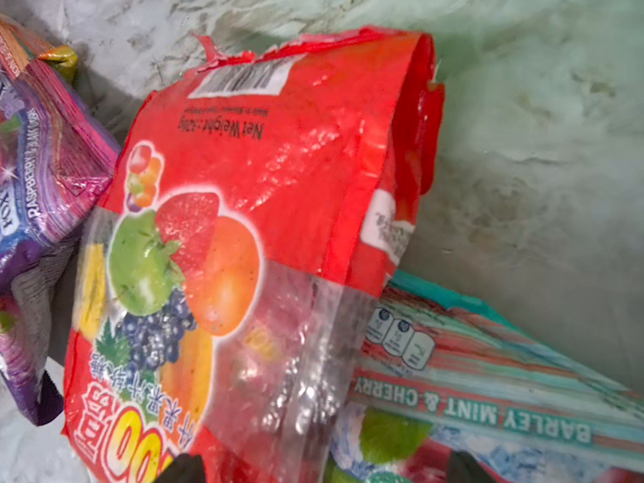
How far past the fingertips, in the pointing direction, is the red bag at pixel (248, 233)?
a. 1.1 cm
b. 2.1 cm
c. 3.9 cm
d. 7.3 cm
c
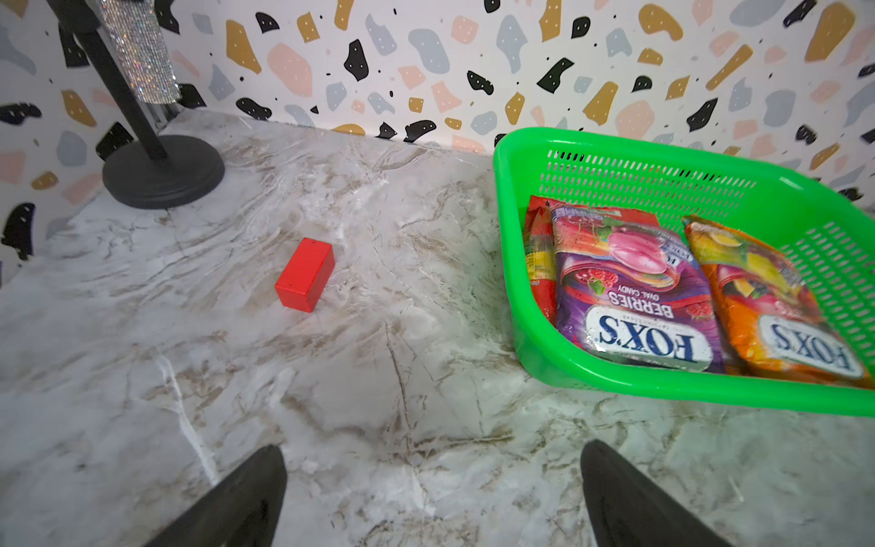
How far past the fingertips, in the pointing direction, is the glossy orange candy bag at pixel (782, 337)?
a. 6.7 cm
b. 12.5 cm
b
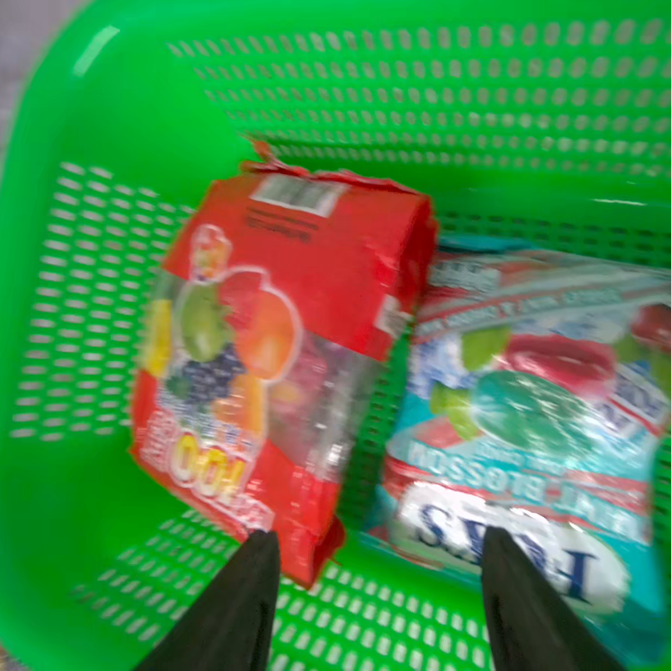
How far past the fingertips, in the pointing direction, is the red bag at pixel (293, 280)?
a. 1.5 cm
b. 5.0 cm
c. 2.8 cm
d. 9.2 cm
d
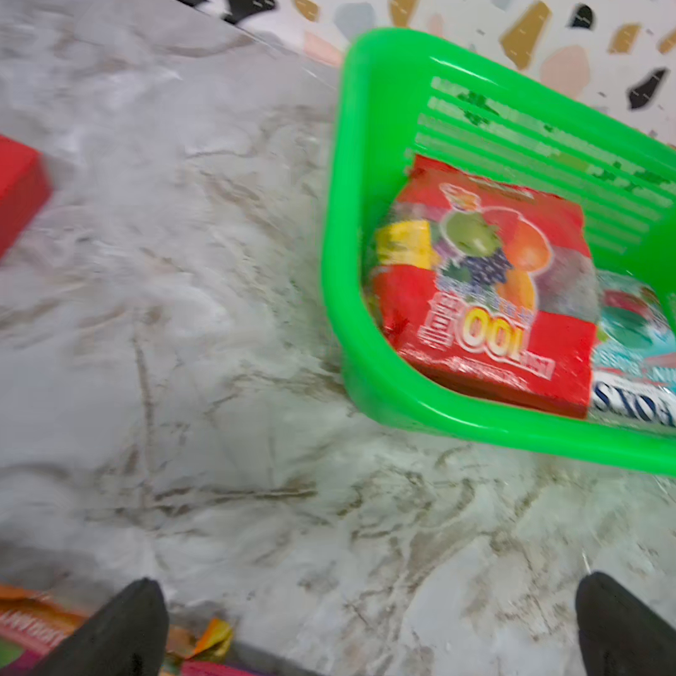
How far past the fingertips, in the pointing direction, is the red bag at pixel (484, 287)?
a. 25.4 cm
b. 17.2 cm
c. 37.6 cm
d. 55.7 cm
b
